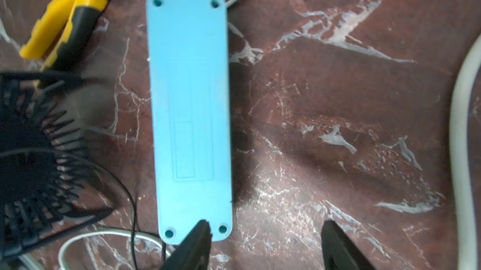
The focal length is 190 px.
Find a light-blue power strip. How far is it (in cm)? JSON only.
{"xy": [186, 14], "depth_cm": 12.7}
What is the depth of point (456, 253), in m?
0.122
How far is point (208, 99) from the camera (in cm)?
13.3
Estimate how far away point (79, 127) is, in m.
0.213
